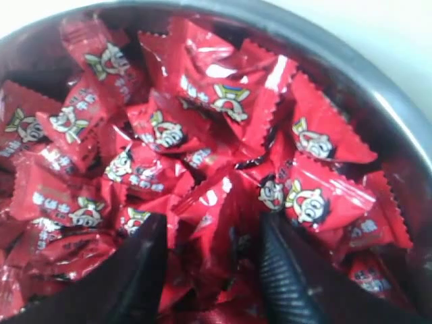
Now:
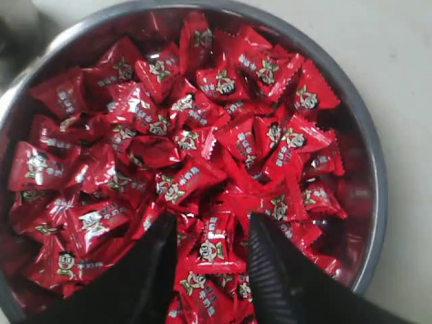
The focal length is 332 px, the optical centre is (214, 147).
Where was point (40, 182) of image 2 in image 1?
out of view
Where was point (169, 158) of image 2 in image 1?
hidden
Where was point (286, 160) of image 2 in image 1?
hidden
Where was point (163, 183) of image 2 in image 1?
hidden
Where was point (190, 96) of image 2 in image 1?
[124, 154]
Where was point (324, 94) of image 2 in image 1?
[341, 137]
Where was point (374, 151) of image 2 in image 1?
out of view
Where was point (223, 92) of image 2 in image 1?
[169, 144]
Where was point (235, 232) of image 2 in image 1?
out of view
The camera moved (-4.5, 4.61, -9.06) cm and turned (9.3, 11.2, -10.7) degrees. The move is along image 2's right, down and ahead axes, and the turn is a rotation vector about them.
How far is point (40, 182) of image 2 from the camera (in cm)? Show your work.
Same point in image 1: out of view, so can't triangulate
Estimated depth ≈ 19.1 cm
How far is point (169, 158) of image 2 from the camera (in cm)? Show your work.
Same point in image 1: hidden, so can't triangulate
Estimated depth ≈ 19.7 cm
